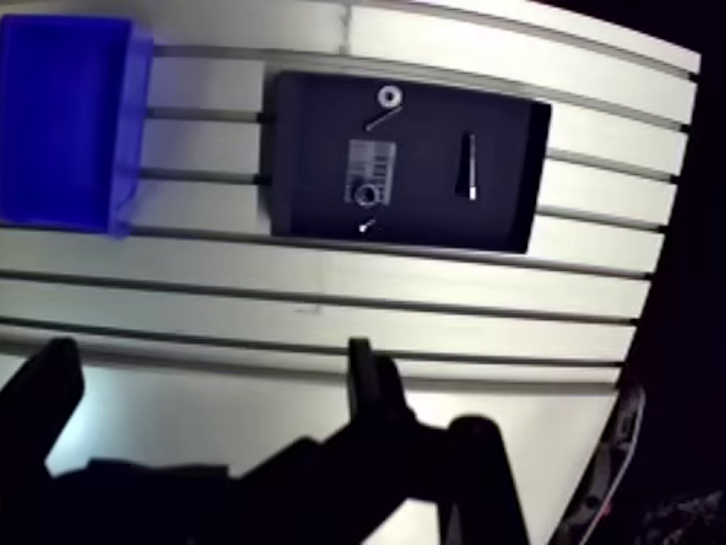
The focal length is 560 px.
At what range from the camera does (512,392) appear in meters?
0.53

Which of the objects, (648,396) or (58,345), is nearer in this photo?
(58,345)

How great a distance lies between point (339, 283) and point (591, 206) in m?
0.24

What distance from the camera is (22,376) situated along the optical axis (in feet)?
0.42

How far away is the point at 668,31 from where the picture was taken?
127.6 cm

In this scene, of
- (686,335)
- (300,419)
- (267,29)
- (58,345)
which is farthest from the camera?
(686,335)

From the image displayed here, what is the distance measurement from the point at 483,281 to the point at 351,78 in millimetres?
212

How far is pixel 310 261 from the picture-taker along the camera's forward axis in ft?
1.52

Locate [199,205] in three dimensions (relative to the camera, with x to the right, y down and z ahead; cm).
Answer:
(-13.2, -5.5, 43.5)

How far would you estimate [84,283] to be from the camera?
451 mm

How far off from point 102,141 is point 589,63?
407mm

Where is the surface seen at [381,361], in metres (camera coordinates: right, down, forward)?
(0.005, 0.025, 0.154)

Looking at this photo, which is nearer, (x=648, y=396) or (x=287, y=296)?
(x=287, y=296)

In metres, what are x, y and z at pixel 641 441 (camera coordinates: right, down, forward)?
(1.095, 0.640, 1.895)

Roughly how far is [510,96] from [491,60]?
0.108ft

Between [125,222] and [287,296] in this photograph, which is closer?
[125,222]

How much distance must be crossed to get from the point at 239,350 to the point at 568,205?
0.32 metres

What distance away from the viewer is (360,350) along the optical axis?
6.04 inches

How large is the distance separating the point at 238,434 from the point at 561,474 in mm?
365

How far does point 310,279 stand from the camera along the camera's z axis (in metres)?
0.47

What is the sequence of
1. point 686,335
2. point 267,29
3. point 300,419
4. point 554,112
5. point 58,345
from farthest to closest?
point 686,335
point 300,419
point 554,112
point 267,29
point 58,345

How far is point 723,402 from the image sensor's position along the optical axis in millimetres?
1905

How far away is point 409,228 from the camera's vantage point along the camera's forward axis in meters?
0.45
